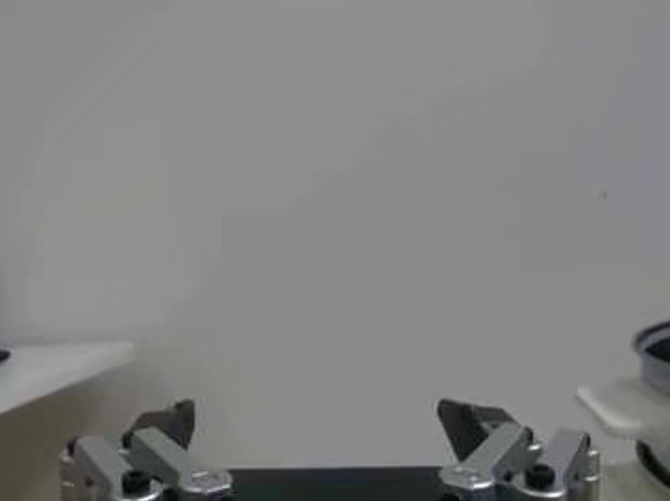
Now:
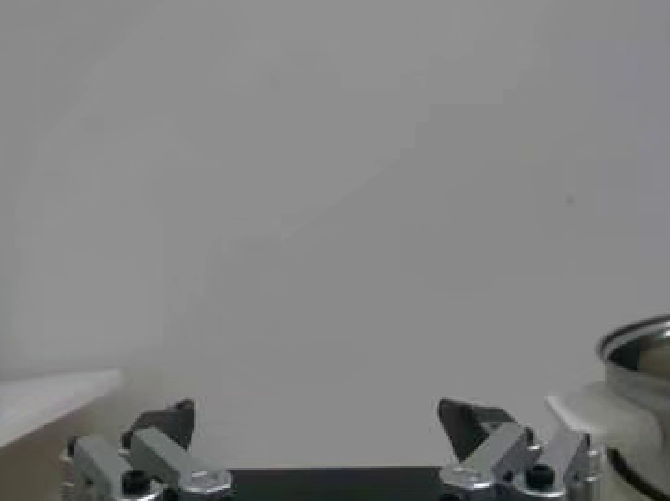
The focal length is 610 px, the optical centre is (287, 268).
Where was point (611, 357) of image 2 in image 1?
[650, 351]
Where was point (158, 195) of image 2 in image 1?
[180, 166]
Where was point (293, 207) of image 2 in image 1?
[318, 186]
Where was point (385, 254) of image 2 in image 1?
[410, 238]
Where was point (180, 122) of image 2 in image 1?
[207, 93]
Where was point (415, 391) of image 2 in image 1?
[432, 379]
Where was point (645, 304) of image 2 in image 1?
out of view
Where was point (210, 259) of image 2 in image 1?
[230, 234]
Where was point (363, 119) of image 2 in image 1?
[395, 98]
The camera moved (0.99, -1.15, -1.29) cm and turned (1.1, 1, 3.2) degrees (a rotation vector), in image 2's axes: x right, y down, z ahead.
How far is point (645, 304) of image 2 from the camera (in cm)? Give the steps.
Same point in image 1: out of view, so can't triangulate
Depth by eye ~ 61.3 cm
